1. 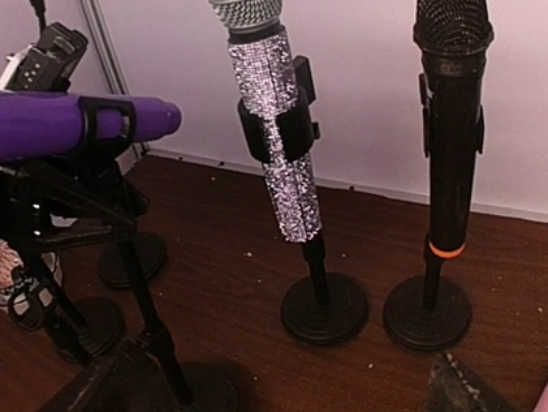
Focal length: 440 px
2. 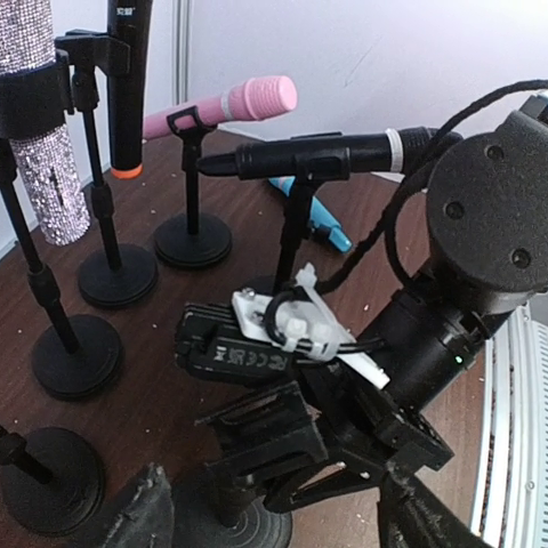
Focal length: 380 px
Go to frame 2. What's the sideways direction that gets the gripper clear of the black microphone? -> right
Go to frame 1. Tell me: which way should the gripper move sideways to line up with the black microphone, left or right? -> right
